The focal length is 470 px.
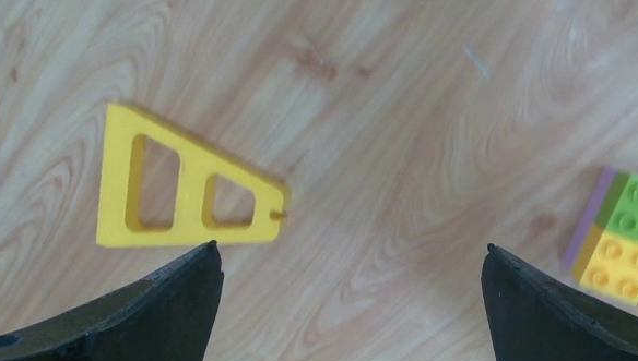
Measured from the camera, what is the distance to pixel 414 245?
29.6 centimetres

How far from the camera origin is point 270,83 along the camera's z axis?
0.990 feet

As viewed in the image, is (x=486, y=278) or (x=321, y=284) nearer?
(x=486, y=278)

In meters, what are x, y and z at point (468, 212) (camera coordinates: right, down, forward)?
(0.092, 0.020, 0.285)

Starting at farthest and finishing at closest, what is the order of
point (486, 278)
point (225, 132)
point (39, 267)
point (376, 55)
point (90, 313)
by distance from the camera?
point (39, 267) → point (225, 132) → point (376, 55) → point (486, 278) → point (90, 313)

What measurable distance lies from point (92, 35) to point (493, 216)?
0.932 feet

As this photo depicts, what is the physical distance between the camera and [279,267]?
1.047 ft

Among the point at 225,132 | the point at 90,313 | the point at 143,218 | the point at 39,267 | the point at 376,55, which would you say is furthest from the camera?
the point at 39,267

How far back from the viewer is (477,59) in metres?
0.271

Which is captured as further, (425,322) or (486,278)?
(425,322)

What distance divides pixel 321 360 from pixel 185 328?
0.223 m

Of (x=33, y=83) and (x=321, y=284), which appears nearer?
(x=321, y=284)

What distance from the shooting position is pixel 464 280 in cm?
29.1

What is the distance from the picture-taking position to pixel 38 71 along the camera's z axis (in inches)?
13.29

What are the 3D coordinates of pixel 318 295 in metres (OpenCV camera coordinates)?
(0.000, 0.077, 0.316)

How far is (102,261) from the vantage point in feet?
1.146

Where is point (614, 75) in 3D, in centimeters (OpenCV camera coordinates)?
(16.7, -5.9, 25.5)

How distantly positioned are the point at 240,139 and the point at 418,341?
6.96 inches

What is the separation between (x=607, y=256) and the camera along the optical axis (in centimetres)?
23.1

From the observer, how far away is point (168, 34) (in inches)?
12.29

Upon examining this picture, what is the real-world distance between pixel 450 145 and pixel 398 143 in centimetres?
3.2

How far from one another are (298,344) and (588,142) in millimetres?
226

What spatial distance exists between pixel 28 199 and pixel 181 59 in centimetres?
15.7
